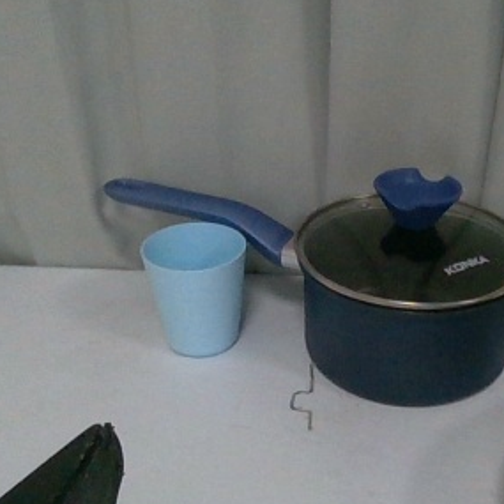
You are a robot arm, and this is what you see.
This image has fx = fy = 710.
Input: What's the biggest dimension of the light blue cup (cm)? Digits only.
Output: 10.3
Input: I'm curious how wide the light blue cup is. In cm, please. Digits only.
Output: 6.4
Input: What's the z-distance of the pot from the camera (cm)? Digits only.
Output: 48.4
